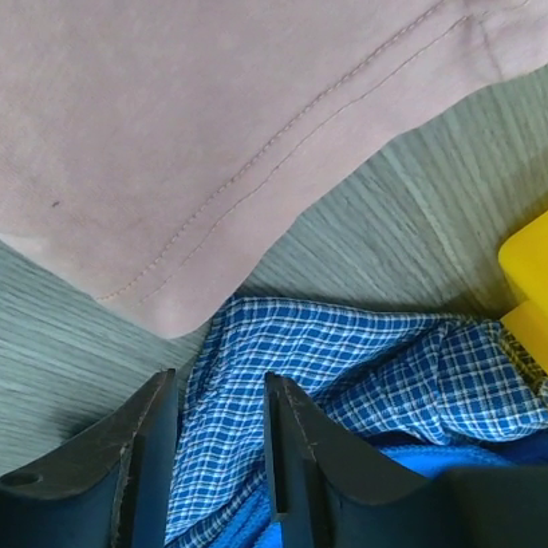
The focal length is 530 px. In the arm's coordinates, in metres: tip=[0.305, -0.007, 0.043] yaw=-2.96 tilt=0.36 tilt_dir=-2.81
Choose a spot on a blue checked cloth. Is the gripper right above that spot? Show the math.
Blue checked cloth: pixel (434, 378)
Where the gripper would land: (191, 312)
Gap right in the image ≈ 0.081 m
Gap up in the image ≈ -0.033 m
Image right, in the arm's axes = (cos(yaw), sin(yaw)) = (cos(-2.96), sin(-2.96)) = (-0.984, -0.181)
Image up, in the arm's axes = (-sin(yaw), cos(yaw)) = (0.181, -0.984)
Move = gap right * image right + gap up * image up = 0.081 * (-0.984, -0.181) + (-0.033) * (0.181, -0.984) = (-0.086, 0.018) m
Goal = tip + move = (0.305, -0.007) + (-0.086, 0.018) = (0.219, 0.011) m
Distance to move = sqrt((-0.086)^2 + 0.018^2) = 0.088 m
Lined up (within 0.02 m)? 0.088 >= 0.02, so no
